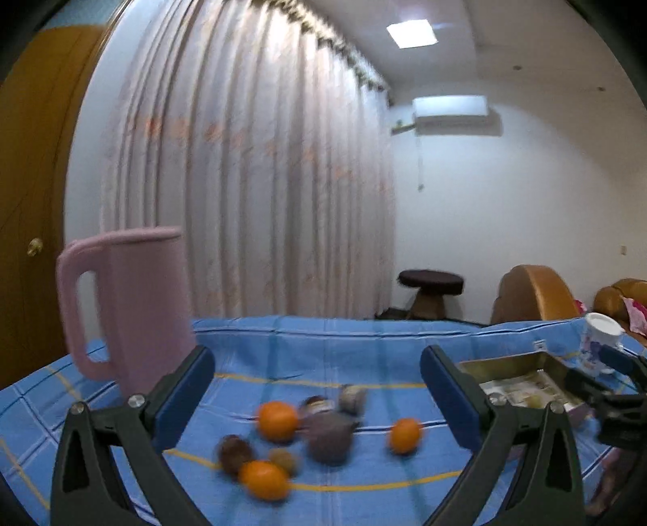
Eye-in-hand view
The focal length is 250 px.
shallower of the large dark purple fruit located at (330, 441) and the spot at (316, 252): the large dark purple fruit located at (330, 441)
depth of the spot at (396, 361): 0.33 m
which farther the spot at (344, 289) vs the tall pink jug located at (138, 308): the spot at (344, 289)
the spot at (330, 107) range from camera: 1.44 m
